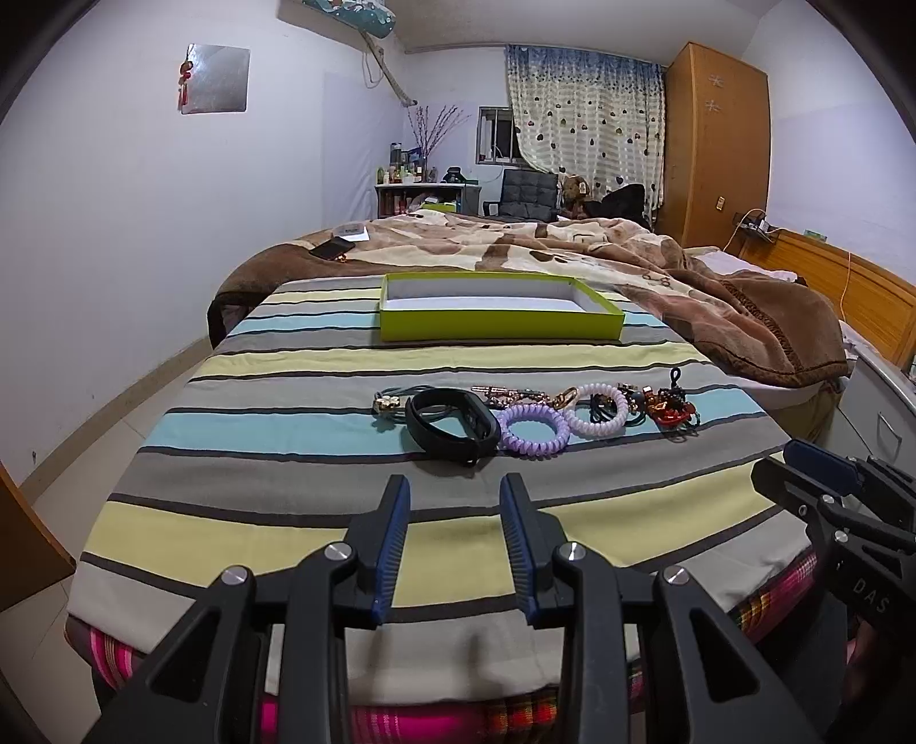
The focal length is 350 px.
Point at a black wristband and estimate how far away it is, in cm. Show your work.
Position in the image: (443, 445)
Edge pixels: (405, 416), (500, 432)
Size in pixels = √((500 - 405)² + (432 - 416)²) = 96 px
Physical size ≈ 6.0 cm
Depth = focal length × physical size / size in pixels = 350 × 6.0 / 96 = 21.9 cm
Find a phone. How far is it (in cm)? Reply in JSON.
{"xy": [332, 249], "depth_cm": 93.8}
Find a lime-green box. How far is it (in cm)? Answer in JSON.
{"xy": [408, 313], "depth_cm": 33.8}
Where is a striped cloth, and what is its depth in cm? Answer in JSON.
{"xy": [272, 448], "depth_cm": 21.2}
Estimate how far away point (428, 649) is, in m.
0.116
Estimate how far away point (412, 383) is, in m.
0.286
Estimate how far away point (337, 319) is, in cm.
40.1
